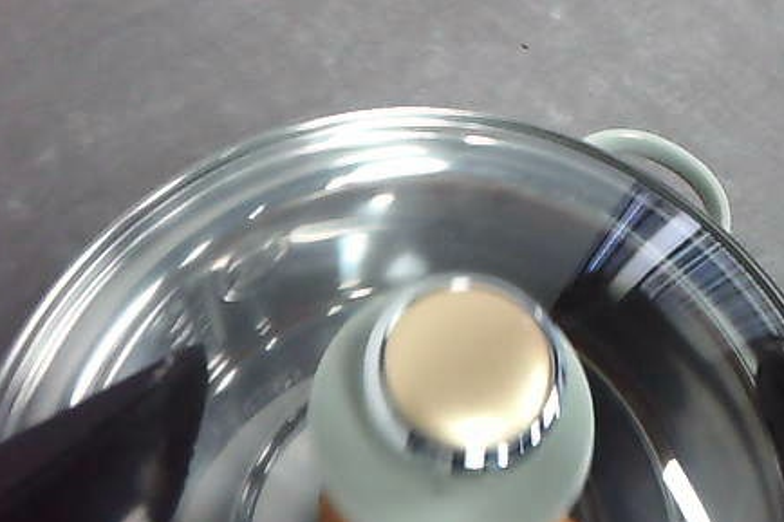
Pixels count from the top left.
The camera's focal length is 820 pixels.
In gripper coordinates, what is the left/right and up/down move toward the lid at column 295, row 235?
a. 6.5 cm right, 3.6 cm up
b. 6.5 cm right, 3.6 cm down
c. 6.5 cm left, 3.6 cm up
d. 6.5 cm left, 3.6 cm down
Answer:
d. 6.5 cm left, 3.6 cm down
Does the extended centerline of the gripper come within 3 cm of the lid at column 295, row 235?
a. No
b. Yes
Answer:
a. No
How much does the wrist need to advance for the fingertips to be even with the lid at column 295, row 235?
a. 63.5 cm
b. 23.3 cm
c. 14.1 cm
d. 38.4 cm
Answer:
c. 14.1 cm
